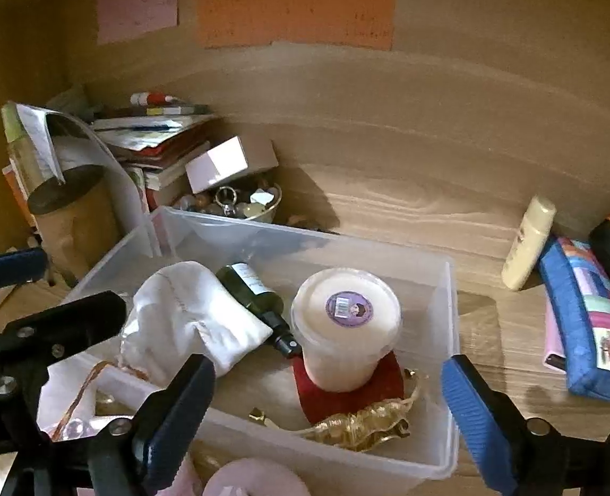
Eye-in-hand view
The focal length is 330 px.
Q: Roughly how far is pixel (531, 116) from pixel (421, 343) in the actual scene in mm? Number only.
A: 242
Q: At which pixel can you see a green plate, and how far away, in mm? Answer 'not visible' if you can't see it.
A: not visible
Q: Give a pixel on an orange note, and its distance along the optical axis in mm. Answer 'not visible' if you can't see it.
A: (296, 18), 265 millimeters
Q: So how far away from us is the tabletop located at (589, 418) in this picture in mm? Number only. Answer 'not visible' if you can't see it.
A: 169
